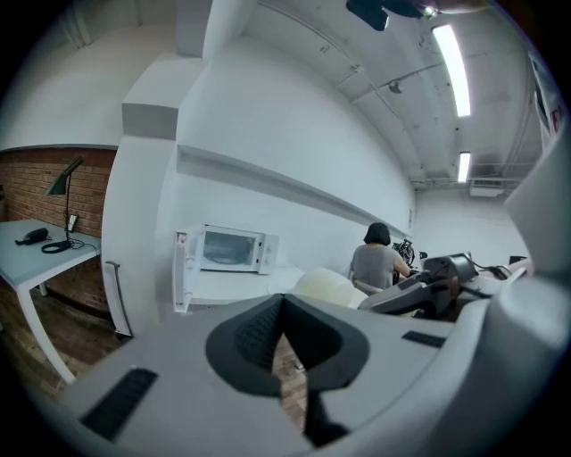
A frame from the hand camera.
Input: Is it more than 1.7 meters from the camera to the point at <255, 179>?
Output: Nope.
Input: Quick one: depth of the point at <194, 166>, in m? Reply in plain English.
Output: The depth is 0.817 meters.
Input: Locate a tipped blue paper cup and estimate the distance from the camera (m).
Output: There isn't a tipped blue paper cup in this view.
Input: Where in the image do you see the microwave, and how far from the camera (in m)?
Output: <234, 250>, 0.933 meters
